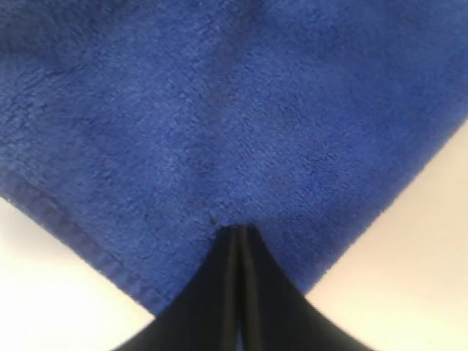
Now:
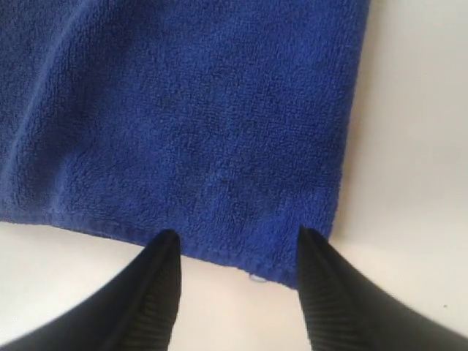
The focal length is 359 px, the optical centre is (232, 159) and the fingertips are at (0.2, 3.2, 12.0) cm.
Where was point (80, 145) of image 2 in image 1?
[55, 58]
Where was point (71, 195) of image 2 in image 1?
[7, 129]
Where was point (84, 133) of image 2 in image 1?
[73, 48]
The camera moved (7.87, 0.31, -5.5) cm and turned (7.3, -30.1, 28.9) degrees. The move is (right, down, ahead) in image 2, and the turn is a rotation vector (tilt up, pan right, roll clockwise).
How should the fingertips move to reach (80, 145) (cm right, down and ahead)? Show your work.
Same point in image 1: (55, 58)
Lens distortion: small
Without the rotation = (55, 58) rotated by (-7.3, 30.1, -28.9) degrees = (239, 155)
Parallax in x = 239 − 80 = 159 px
Pixels from centre = 239 − 232 = 7 px
Depth = (focal length × move right − pixels from centre × move ahead) / parallax = (359 × 7.87 − 7 × (-5.5)) / 159 = (2825.33 − (-38.5)) / 159 = 2863.83 / 159 = 18.0 cm
Right of the camera = (x − centre x) × depth / focal length = (80 − 232) × 18.0 / 359 = -7.6 cm
Down from the camera = (y − centre y) × depth / focal length = (145 − 159) × 18.0 / 359 = -0.7 cm
From the fingertips = (right, down, depth) − fingertips = (-7.6, -0.7, 18.0) − (0.2, 3.2, 12.0) = (-7.8, -3.9, 6.0) cm
Is that point where the fingertips would close? no
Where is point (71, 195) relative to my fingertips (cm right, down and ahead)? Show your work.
Same point in image 1: (7, 129)
Lens distortion: small
Without the rotation = (7, 129) rotated by (-7.3, 30.1, -28.9) degrees = (234, 229)
Parallax in x = 234 − 71 = 163 px
Pixels from centre = 234 − 232 = 2 px
Depth = (focal length × move right − pixels from centre × move ahead) / parallax = (359 × 7.87 − 2 × (-5.5)) / 163 = (2825.33 − (-11)) / 163 = 2836.33 / 163 = 17.4 cm
Right of the camera = (x − centre x) × depth / focal length = (71 − 232) × 17.4 / 359 = -7.8 cm
Down from the camera = (y − centre y) × depth / focal length = (195 − 159) × 17.4 / 359 = 1.7 cm
From the fingertips = (right, down, depth) − fingertips = (-7.8, 1.7, 17.4) − (0.2, 3.2, 12.0) = (-8.0, -1.5, 5.4) cm
Is that point where the fingertips would close? no
